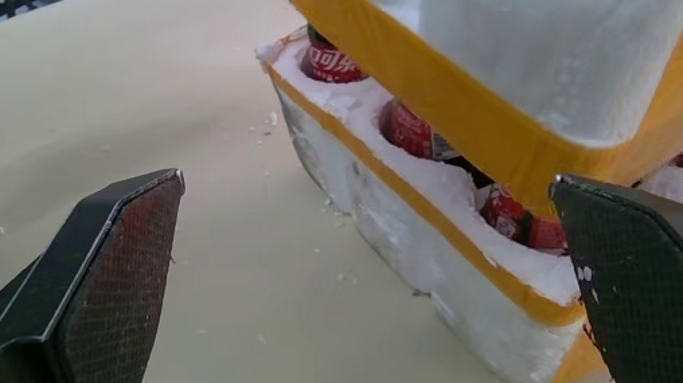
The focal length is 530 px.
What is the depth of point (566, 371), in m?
0.245
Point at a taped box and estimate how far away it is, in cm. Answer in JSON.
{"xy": [506, 296], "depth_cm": 21.4}
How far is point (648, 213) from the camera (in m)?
0.076
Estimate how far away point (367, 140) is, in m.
0.280
